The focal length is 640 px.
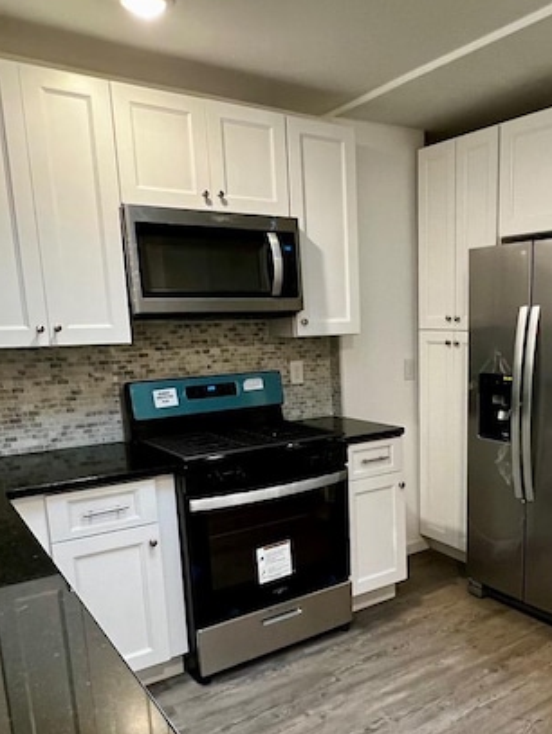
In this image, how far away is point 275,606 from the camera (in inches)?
99.1

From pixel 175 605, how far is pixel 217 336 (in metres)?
1.22

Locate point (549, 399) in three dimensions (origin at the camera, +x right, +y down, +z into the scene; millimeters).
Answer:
(1144, 137, 2510)

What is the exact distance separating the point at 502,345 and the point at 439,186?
0.98m

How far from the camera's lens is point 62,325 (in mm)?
2472

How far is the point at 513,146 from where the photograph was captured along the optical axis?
112 inches

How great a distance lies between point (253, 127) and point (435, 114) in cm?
102

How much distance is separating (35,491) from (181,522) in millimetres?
511

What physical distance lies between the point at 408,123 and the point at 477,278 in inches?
41.8

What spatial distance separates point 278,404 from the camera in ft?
10.2

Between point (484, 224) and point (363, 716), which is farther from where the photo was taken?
point (484, 224)

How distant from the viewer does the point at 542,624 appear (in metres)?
2.63

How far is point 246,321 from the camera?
3.09 metres

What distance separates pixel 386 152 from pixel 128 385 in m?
1.79

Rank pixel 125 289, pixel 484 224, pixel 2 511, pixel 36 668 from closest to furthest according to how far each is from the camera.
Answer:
pixel 36 668 < pixel 2 511 < pixel 125 289 < pixel 484 224

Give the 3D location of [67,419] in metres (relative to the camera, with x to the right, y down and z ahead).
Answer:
(-0.81, 0.23, 2.73)

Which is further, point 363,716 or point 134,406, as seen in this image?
point 134,406

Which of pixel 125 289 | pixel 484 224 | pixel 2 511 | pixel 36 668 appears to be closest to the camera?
pixel 36 668

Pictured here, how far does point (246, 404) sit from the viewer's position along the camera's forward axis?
3021 mm

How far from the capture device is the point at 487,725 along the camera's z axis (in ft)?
6.49

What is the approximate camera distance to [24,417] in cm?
265

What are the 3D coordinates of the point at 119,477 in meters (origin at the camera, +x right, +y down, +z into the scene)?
(-0.51, 0.39, 2.26)
